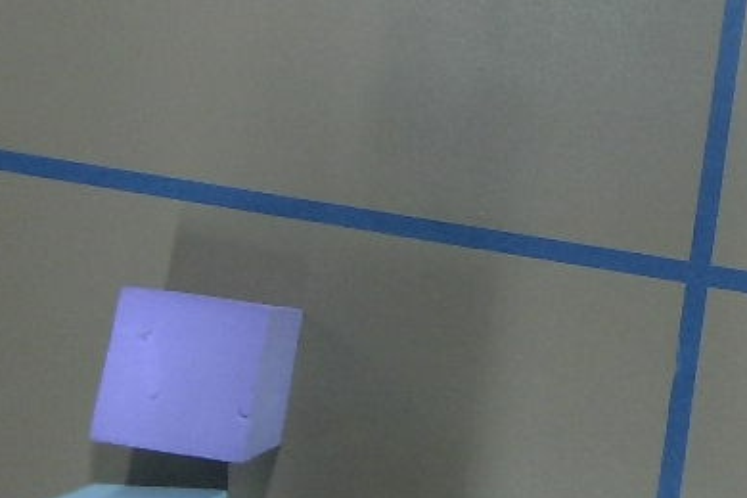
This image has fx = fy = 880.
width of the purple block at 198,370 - 0.076 m
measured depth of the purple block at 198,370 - 0.345 m
